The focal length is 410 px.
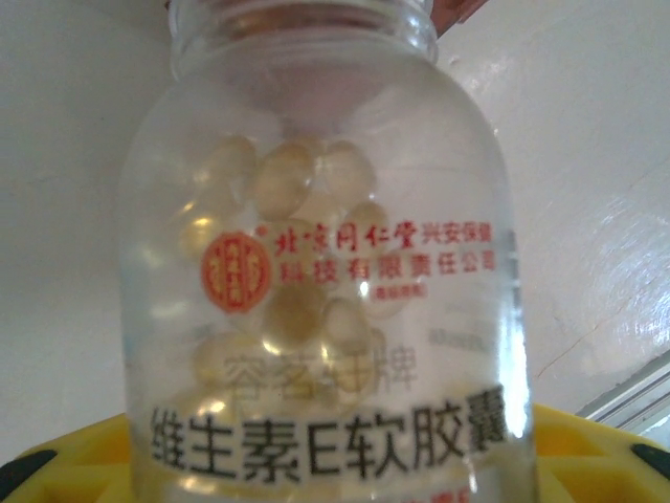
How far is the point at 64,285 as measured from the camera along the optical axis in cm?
10.5

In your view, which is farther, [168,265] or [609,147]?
[609,147]

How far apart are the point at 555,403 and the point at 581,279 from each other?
0.095 metres

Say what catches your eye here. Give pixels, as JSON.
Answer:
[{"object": "clear bottle", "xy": [326, 272]}]

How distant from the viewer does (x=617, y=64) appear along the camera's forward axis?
0.397ft

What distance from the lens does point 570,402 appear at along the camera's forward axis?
23.4 cm

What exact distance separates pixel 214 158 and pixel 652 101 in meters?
0.145

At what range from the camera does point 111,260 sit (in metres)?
0.105

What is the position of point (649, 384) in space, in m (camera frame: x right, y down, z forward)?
(0.197, 0.084, 0.256)

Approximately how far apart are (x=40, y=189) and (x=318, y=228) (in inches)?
2.90

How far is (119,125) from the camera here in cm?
9.0

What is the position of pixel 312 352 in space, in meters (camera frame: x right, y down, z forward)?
(-0.003, 0.013, 0.053)

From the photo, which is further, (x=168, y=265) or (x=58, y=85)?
(x=58, y=85)

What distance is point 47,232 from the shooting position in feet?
0.317

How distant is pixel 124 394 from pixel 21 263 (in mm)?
53

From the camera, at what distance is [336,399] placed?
0.052 m

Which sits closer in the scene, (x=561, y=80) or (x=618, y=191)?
(x=561, y=80)

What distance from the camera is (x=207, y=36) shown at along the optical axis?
0.071 meters
